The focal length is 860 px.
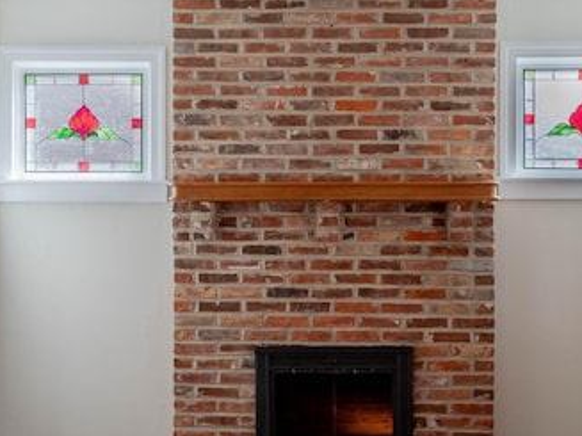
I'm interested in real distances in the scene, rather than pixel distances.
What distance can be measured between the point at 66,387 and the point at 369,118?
85.0 inches

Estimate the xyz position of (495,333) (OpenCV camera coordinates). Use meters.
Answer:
(1.08, 0.61, 4.48)

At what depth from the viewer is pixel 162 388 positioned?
4.66 meters

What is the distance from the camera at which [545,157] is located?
15.0ft

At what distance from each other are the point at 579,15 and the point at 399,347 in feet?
6.53

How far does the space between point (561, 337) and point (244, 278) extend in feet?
5.57

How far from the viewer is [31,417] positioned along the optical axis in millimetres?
4693

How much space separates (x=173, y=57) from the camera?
4.45m

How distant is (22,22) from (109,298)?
1.55m

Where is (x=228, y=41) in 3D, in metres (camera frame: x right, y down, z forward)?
(-0.31, -0.88, 4.40)

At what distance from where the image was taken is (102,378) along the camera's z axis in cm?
467

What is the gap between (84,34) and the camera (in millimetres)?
4745

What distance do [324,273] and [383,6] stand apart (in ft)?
4.47

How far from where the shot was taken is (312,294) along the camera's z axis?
4353mm

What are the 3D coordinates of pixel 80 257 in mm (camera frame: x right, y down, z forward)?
(-1122, 213, 4690)

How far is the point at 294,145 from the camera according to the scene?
4355mm

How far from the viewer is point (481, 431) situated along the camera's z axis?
4.27m

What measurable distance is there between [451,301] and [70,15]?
253cm
